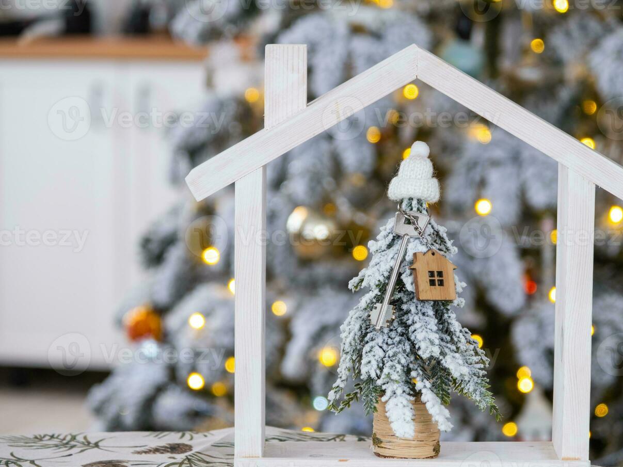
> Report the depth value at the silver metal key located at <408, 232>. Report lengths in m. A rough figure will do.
Approx. 0.79 meters.
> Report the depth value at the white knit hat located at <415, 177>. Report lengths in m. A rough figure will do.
Approx. 0.78 meters.
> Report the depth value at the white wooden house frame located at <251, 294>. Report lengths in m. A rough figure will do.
Approx. 0.78 meters.
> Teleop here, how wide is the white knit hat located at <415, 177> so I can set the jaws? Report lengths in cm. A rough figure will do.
Approx. 4 centimeters.
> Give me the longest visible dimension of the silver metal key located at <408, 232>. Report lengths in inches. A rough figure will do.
Approx. 3 inches.
